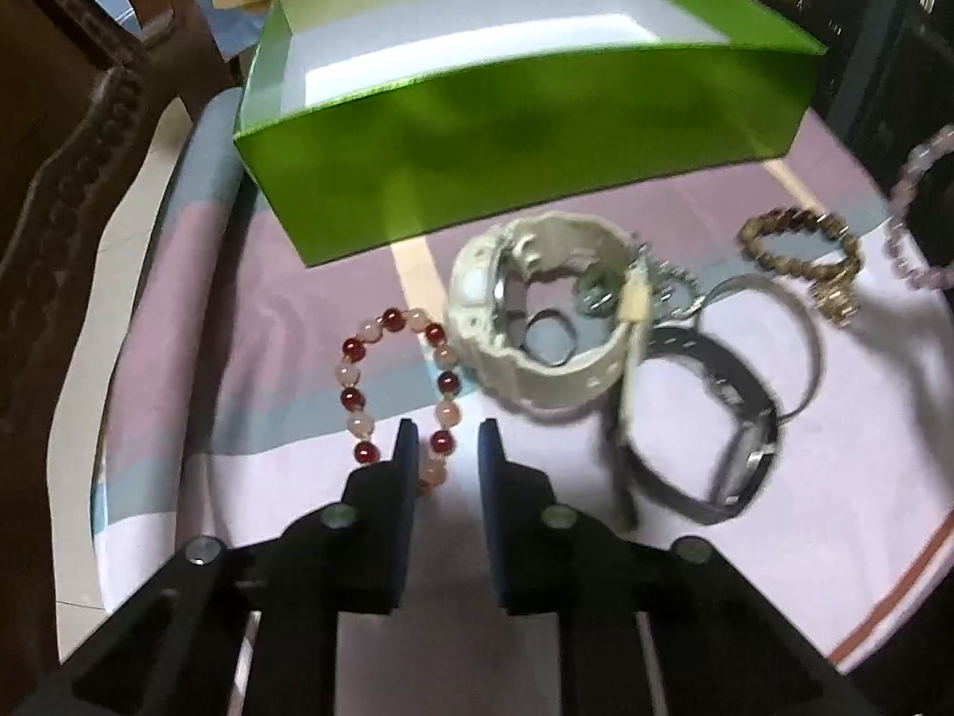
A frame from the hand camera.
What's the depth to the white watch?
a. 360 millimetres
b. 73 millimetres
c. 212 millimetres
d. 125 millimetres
d

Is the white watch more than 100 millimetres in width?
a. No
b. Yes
a

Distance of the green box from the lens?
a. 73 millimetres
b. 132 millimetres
b

